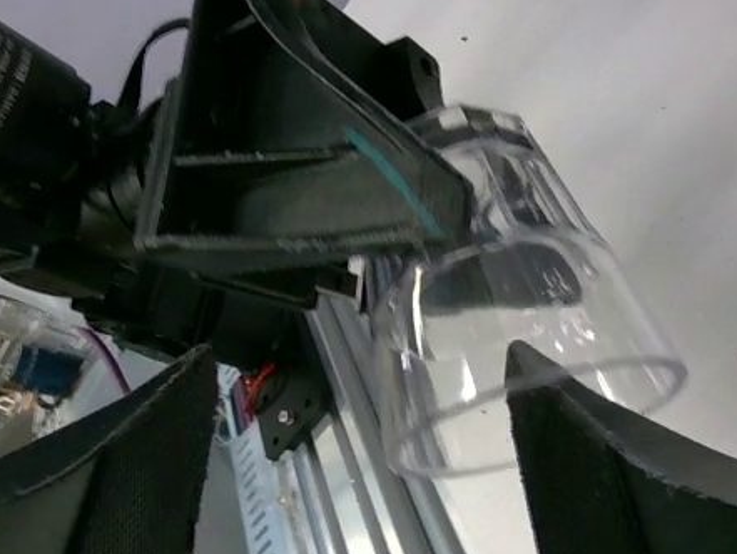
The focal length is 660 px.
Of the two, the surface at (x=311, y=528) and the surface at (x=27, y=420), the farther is the surface at (x=27, y=420).
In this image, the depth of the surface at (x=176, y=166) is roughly 161 mm.
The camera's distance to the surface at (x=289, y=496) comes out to 440 mm.
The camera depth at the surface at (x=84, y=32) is 638 mm.
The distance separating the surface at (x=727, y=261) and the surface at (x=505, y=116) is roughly 164 mm.
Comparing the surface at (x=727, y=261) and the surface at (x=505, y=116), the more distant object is the surface at (x=727, y=261).
